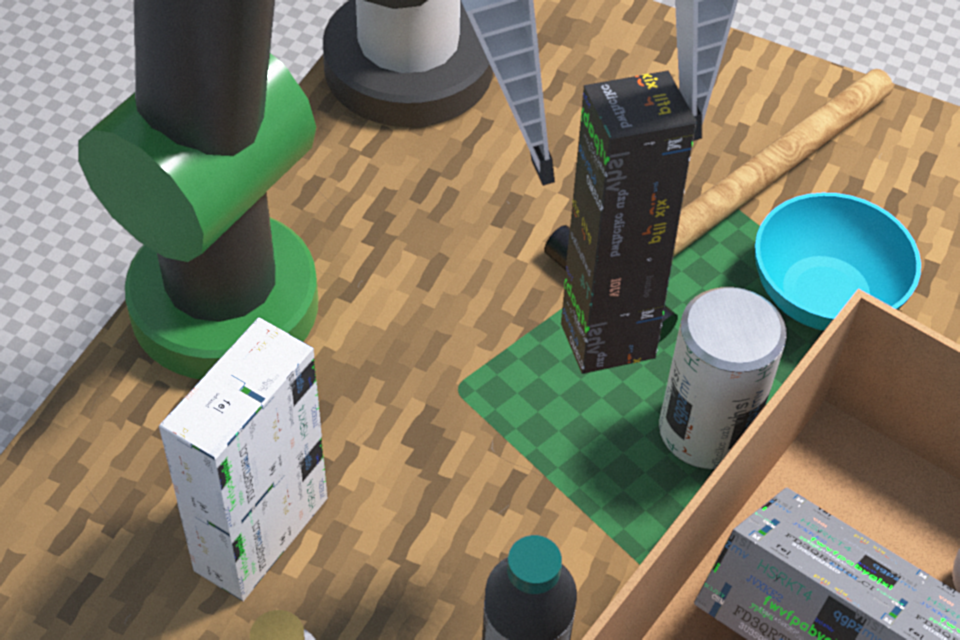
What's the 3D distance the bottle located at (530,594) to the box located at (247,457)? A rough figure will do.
178 mm

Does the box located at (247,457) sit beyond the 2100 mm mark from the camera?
no

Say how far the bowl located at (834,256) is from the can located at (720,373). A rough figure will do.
244 mm

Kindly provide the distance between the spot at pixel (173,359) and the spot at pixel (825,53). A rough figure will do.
1363 mm

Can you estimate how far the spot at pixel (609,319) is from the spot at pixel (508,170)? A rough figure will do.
412 mm

